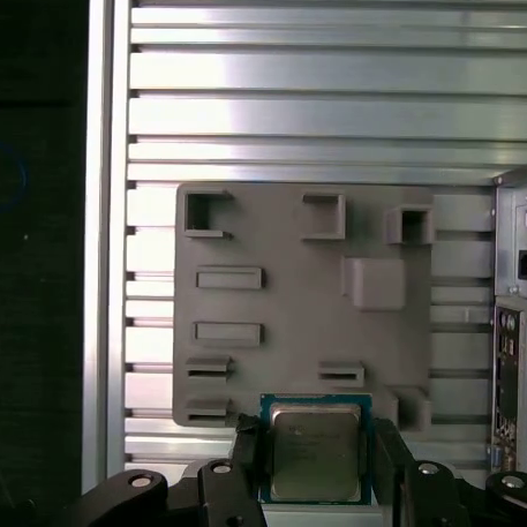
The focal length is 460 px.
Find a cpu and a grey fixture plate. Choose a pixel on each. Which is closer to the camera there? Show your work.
Cpu: pixel (315, 444), depth ~ 14.9 cm
Grey fixture plate: pixel (290, 245), depth ~ 38.8 cm
Comparison: 14.9 < 38.8
Closer: cpu
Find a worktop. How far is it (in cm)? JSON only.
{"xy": [324, 89], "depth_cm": 39.5}
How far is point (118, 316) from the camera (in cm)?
39.7
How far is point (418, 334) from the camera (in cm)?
38.8
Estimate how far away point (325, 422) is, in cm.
14.9
